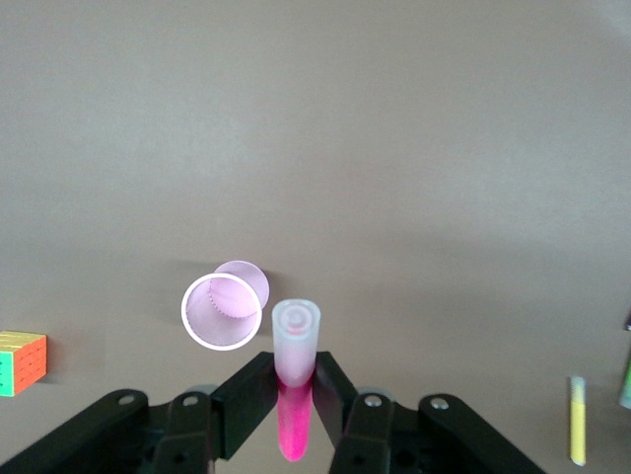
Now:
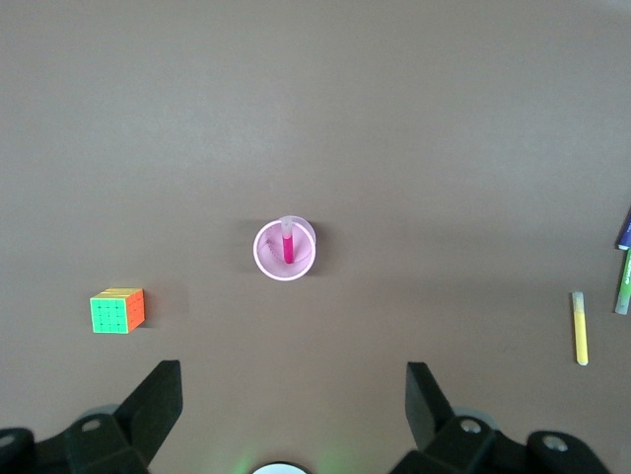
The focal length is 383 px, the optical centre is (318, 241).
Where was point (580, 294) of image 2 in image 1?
[580, 380]
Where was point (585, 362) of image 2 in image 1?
[581, 462]
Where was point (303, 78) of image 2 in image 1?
[267, 93]
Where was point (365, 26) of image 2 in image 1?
[348, 37]
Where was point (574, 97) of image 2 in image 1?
[590, 147]
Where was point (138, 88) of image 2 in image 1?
[58, 84]
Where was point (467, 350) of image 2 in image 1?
hidden
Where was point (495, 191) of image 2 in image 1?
[490, 250]
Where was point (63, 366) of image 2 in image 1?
out of view
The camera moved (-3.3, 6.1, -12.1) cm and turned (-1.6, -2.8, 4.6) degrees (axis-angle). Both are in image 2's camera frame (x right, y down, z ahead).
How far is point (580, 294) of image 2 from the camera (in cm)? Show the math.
Same point in image 1: (580, 380)
Lens distortion: small
Without the rotation = (580, 380) rotated by (1.6, 2.8, -4.6) degrees = (616, 350)
Parallax in y = 350 − 294 = 56 px
Pixels from centre = 350 − 241 = 109 px
Depth = (focal length × move down − pixels from centre × move ahead) ÷ parallax = (383 × 6.1 − 109 × (-12.1)) ÷ 56 = (2336.3 − (-1318.9)) ÷ 56 = 3655.2 ÷ 56 = 65.3 cm
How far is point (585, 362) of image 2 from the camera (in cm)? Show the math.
Same point in image 1: (581, 462)
Lens distortion: small
Without the rotation = (581, 462) rotated by (1.6, 2.8, -4.6) degrees = (622, 433)
Parallax in y = 433 − 362 = 71 px
Pixels from centre = 433 − 241 = 192 px
Depth = (focal length × move down − pixels from centre × move ahead) ÷ parallax = (383 × 6.1 − 192 × (-12.1)) ÷ 71 = (2336.3 − (-2323.2)) ÷ 71 = 4659.5 ÷ 71 = 65.6 cm
